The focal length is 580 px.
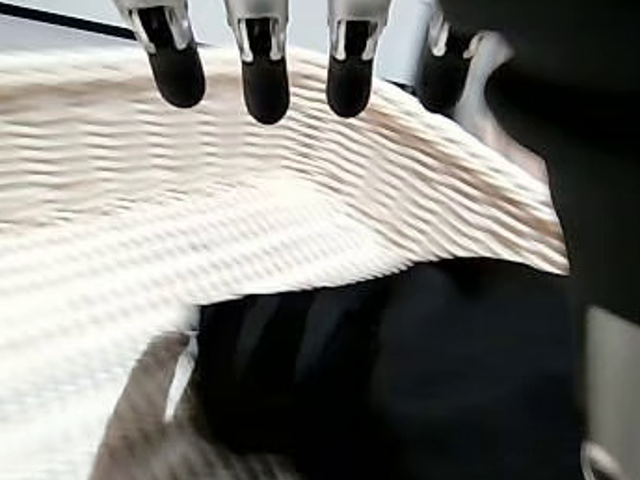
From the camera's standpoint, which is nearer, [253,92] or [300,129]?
[253,92]

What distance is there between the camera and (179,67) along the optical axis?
14.9cm

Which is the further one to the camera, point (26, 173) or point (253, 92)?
point (26, 173)

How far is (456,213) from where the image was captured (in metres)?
0.320

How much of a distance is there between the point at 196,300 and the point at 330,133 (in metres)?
0.147

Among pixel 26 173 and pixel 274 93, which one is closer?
pixel 274 93

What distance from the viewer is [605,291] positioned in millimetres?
64

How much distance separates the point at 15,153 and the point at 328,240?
165 millimetres

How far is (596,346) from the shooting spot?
70 mm

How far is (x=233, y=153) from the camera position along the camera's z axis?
1.119ft

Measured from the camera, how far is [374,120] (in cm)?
34.5

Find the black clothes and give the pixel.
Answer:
(453,423)

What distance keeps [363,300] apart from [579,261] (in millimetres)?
181

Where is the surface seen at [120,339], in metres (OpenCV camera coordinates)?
(-0.084, 0.042, 0.236)

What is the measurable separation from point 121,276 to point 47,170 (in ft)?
0.215

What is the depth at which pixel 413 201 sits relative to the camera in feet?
1.101

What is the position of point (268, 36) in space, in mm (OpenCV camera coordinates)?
(-13, -52, 150)

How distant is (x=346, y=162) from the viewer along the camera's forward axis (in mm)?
357
